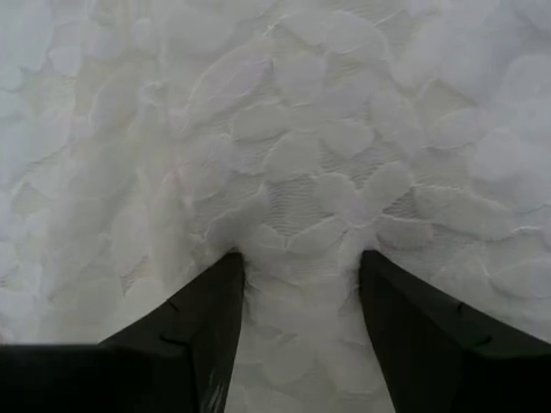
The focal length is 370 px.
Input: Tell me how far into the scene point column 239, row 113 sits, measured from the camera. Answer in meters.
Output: about 0.090 meters
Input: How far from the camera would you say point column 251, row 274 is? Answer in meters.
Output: about 0.096 meters
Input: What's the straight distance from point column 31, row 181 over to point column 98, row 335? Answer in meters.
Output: about 0.047 meters
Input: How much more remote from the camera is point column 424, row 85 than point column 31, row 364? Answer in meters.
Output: about 0.051 meters
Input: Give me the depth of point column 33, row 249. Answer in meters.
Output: about 0.102 meters
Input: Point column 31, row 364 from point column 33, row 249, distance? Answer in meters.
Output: about 0.082 meters
